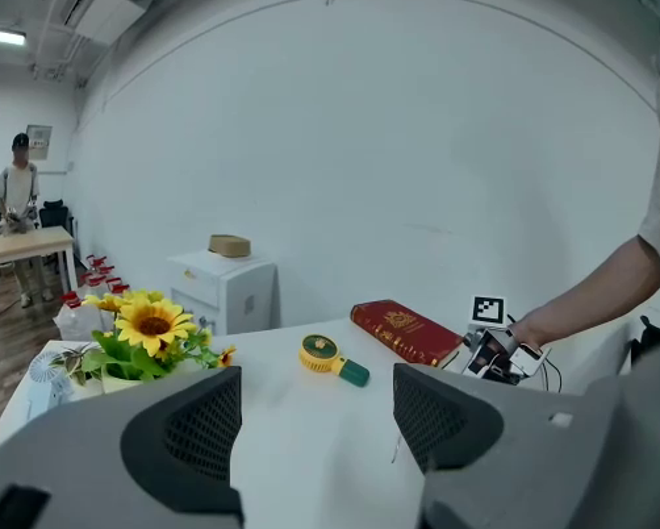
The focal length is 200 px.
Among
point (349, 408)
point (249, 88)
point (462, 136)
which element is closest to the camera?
point (349, 408)

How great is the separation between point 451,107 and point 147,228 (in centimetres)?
177.9

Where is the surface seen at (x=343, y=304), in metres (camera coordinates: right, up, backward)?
(0.053, -0.152, -0.745)

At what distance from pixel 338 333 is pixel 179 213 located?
1076 mm

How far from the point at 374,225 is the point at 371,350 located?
403 millimetres

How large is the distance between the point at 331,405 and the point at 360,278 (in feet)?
1.550

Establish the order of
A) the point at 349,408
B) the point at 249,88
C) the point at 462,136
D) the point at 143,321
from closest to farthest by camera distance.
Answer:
the point at 143,321 < the point at 349,408 < the point at 462,136 < the point at 249,88

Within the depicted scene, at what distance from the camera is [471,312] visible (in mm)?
297

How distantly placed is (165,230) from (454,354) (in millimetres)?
1512

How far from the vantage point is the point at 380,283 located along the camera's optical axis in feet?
2.260

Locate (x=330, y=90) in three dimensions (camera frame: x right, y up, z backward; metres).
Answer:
(0.007, 0.653, -0.607)

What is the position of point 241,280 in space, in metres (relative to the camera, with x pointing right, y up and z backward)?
(-0.279, -0.052, -0.592)

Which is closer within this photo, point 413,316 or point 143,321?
point 143,321

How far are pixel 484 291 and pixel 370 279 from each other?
1.329 feet

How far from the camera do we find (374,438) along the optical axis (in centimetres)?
22.9

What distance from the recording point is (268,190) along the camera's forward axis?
752 mm

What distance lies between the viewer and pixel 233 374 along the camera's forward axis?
2.98 inches

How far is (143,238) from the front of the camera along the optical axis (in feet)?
3.646

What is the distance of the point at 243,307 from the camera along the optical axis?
24.81 inches

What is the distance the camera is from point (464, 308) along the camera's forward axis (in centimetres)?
61.5

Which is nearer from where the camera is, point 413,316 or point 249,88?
point 413,316

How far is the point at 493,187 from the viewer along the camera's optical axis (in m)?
0.523

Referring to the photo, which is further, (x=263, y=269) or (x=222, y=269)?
(x=263, y=269)
